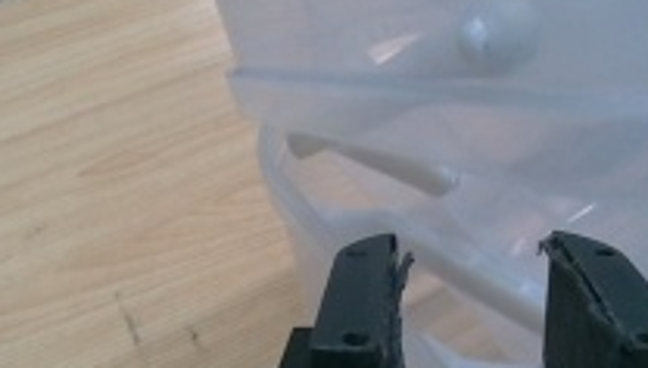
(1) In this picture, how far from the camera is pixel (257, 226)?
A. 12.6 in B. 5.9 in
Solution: A. 12.6 in
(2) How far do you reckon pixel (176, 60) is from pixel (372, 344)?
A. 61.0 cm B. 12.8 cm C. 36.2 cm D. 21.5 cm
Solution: C. 36.2 cm
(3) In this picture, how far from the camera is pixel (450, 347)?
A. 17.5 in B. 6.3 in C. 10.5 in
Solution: C. 10.5 in
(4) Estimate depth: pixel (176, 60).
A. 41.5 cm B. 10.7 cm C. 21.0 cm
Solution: A. 41.5 cm
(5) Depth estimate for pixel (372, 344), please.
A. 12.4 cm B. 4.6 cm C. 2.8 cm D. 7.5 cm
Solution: D. 7.5 cm
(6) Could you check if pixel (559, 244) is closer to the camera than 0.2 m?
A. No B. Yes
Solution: B. Yes
